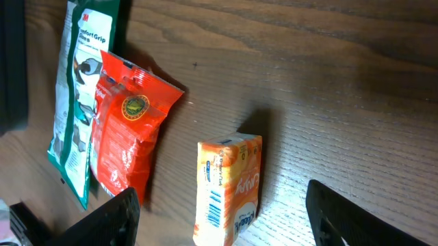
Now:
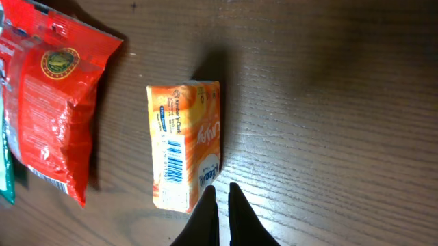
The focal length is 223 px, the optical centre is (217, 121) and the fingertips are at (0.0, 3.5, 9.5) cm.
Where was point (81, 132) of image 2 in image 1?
[143, 163]
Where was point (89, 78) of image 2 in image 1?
[154, 122]
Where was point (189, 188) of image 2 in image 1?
[224, 234]
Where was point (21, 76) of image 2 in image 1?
[107, 115]
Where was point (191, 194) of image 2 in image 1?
[226, 239]
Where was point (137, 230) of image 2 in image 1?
out of view
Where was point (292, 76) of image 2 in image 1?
[332, 140]
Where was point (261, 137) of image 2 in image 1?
[298, 193]
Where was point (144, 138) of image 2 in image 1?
[192, 174]
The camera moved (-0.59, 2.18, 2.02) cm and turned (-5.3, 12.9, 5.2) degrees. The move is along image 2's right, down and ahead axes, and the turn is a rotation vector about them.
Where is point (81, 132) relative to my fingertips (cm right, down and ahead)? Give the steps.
Match in image 1: (143, 163)
Lens distortion: small
Corrected for the turn = (143, 163) rotated by (5.3, -12.9, -5.2) degrees = (87, 155)
Disparity in y = 155 - 132 = 23 px
Pixels from centre = 155 - 121 = 34 px
Depth = (focal length × move down - pixels from centre × move ahead) / disparity = (223 × 2.18 - 34 × 2.02) / 23 = (486.14 - 68.68) / 23 = 417.46 / 23 = 18.2 cm
Right of the camera = (x - centre x) × depth / focal length = (81 - 217) × 18.2 / 223 = -11.1 cm
Down from the camera = (y - centre y) × depth / focal length = (132 - 121) × 18.2 / 223 = 0.9 cm
Offset = (right, down, depth) - fingertips = (-11.1, 0.9, 18.2) - (0.0, 3.5, 9.5) = (-11.1, -2.6, 8.7) cm
Between the fingers? no
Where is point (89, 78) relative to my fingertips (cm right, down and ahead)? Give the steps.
Match in image 1: (154, 122)
Lens distortion: small
Corrected for the turn = (154, 122) rotated by (5.3, -12.9, -5.2) degrees = (94, 109)
Disparity in y = 109 - 78 = 31 px
Pixels from centre = 109 - 121 = -12 px
Depth = (focal length × move down - pixels from centre × move ahead) / disparity = (223 × 2.18 - (-12) × 2.02) / 31 = (486.14 - (-24.24)) / 31 = 510.38 / 31 = 16.5 cm
Right of the camera = (x - centre x) × depth / focal length = (89 - 217) × 16.5 / 223 = -9.5 cm
Down from the camera = (y - centre y) × depth / focal length = (78 - 121) × 16.5 / 223 = -3.2 cm
Offset = (right, down, depth) - fingertips = (-9.5, -3.2, 16.5) - (0.0, 3.5, 9.5) = (-9.5, -6.7, 7.0) cm
Between the fingers? no
